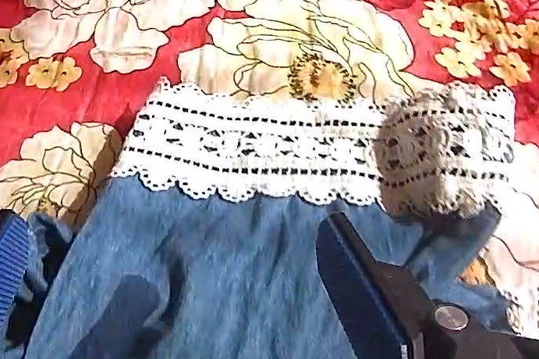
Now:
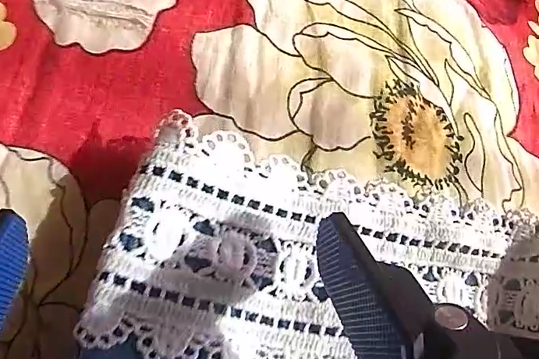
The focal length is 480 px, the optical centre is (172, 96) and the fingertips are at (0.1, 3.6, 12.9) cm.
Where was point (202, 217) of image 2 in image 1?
[176, 122]
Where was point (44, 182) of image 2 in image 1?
[100, 134]
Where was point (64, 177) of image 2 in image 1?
[111, 130]
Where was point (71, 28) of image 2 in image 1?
[111, 64]
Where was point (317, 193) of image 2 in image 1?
[243, 107]
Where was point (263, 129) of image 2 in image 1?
[219, 92]
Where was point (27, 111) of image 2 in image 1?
[90, 105]
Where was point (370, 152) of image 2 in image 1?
[287, 92]
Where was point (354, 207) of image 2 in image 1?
[265, 110]
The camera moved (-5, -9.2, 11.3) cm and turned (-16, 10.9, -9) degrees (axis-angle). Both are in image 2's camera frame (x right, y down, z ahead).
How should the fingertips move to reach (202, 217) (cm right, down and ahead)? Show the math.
Match in image 1: (176, 122)
Lens distortion: small
Corrected for the turn = (176, 122) rotated by (16, -10.9, 9) degrees = (89, -22)
Parallax in y = -22 − 217 = -239 px
Pixels from centre = -22 − 96 = -118 px
Depth = (focal length × move down − pixels from centre × move ahead) / parallax = (480 × (-9.2) − (-118) × 11.3) / (-239) = (-4416 − (-1333.4)) / (-239) = -3082.6 / (-239) = 12.9 cm
Right of the camera = (x − centre x) × depth / focal length = (202 − 172) × 12.9 / 480 = 0.8 cm
Down from the camera = (y − centre y) × depth / focal length = (217 − 96) × 12.9 / 480 = 3.3 cm
Offset = (right, down, depth) − fingertips = (0.8, 3.3, 12.9) − (0.1, 3.6, 12.9) = (0.7, -0.3, 0.0) cm
Between the fingers? yes
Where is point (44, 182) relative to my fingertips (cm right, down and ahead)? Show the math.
Match in image 1: (100, 134)
Lens distortion: small
Corrected for the turn = (100, 134) rotated by (16, -10.9, 9) degrees = (5, -23)
Parallax in y = -23 − 182 = -205 px
Pixels from centre = -23 − 96 = -119 px
Depth = (focal length × move down − pixels from centre × move ahead) / parallax = (480 × (-9.2) − (-119) × 11.3) / (-205) = (-4416 − (-1344.7)) / (-205) = -3071.3 / (-205) = 15.0 cm
Right of the camera ≈ -4.1 cm
Down from the camera ≈ 2.8 cm
Offset = (right, down, depth) − fingertips = (-4.1, 2.8, 15.0) − (0.1, 3.6, 12.9) = (-4.2, -0.8, 2.1) cm
Between the fingers? no
